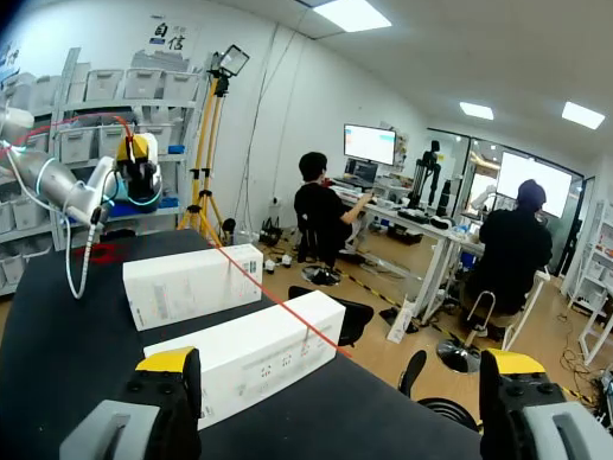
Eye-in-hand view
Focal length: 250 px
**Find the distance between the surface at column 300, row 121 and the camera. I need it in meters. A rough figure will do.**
The depth of the surface at column 300, row 121 is 3.0m.

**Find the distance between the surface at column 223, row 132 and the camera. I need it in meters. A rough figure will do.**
The depth of the surface at column 223, row 132 is 2.4m.

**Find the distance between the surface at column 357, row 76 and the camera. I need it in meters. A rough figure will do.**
The depth of the surface at column 357, row 76 is 3.3m.

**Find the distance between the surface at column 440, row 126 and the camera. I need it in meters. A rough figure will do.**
The depth of the surface at column 440, row 126 is 5.0m.

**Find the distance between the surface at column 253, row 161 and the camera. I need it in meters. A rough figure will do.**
The depth of the surface at column 253, row 161 is 2.8m.

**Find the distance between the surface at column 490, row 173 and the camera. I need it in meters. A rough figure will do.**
The depth of the surface at column 490, row 173 is 4.4m.

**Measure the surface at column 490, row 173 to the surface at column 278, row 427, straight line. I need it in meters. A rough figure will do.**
The distance separating the surface at column 490, row 173 and the surface at column 278, row 427 is roughly 6.0m.

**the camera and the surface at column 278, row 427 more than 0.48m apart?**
nope

